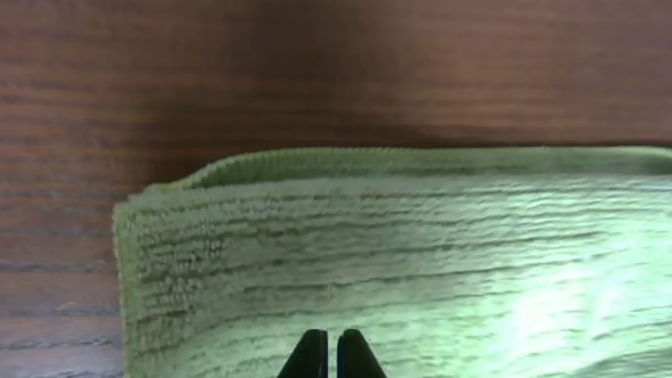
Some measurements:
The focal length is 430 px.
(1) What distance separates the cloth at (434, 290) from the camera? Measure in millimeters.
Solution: 151 millimeters
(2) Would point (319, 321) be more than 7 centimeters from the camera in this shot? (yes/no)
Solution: yes
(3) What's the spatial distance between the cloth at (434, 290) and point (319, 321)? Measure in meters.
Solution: 0.042 meters
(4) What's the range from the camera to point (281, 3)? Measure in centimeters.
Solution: 15.1 centimeters
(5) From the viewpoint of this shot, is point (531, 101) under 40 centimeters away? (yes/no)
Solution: yes
